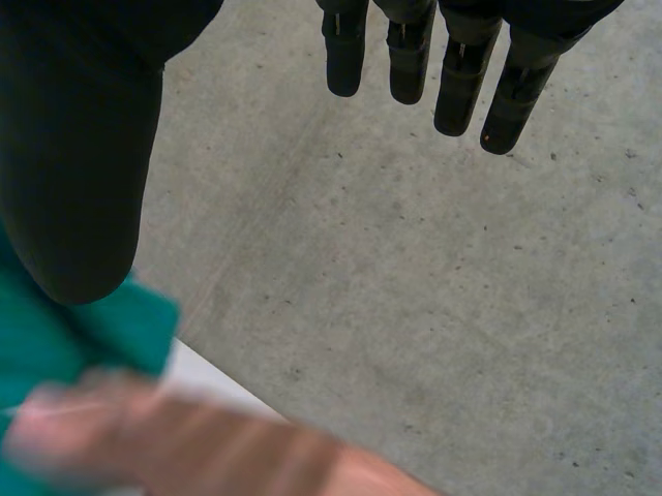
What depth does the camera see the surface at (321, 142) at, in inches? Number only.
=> 27.3
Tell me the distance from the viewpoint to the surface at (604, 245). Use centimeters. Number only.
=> 61.6
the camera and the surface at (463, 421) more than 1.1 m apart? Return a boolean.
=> false
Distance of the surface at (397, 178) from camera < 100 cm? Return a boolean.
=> true
